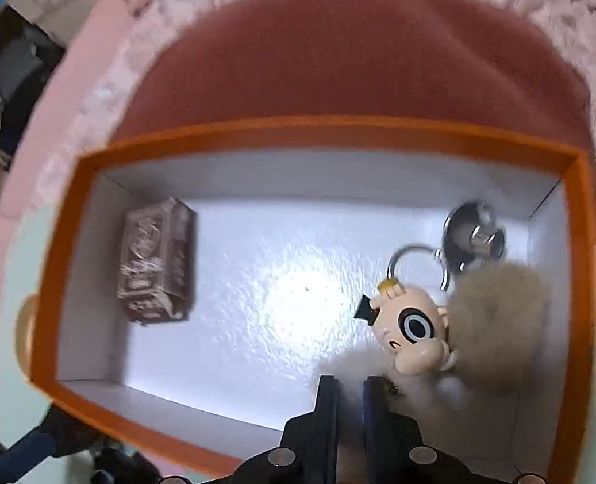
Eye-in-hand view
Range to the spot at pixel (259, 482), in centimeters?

I'd estimate 6.2 centimeters.

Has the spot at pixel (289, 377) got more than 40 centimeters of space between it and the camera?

Nope

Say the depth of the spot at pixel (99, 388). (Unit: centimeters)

Its depth is about 17.1 centimeters.

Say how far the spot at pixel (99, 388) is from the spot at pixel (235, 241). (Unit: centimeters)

The distance is about 11.8 centimeters.

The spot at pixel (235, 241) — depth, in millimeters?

Maybe 183 millimeters.

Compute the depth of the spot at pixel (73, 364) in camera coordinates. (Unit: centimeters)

About 16.9 centimeters.

